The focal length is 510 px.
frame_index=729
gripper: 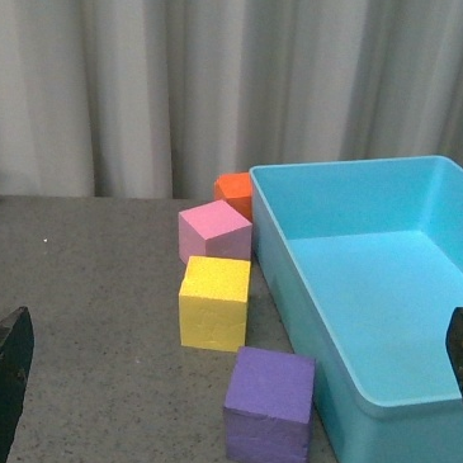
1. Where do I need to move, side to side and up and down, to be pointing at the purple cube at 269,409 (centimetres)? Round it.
right by 5 cm, down by 22 cm
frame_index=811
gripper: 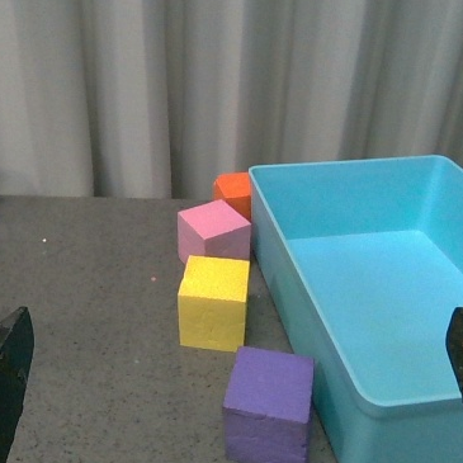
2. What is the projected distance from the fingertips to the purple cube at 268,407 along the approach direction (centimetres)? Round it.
about 15 cm
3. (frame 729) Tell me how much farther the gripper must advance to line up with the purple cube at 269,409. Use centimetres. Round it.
about 15 cm
